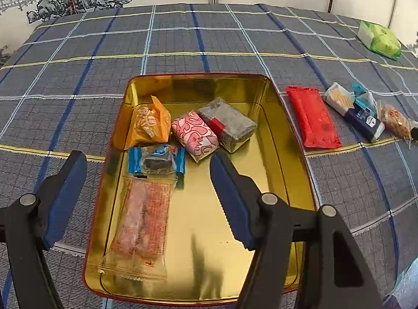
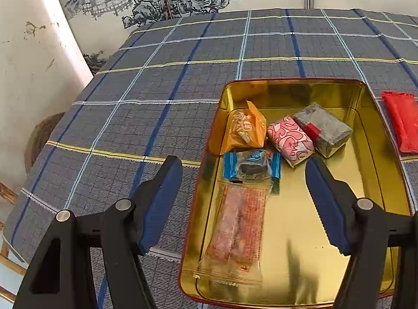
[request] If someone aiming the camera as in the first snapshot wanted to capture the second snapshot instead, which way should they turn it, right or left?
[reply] left
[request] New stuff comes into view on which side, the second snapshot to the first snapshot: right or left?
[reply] right
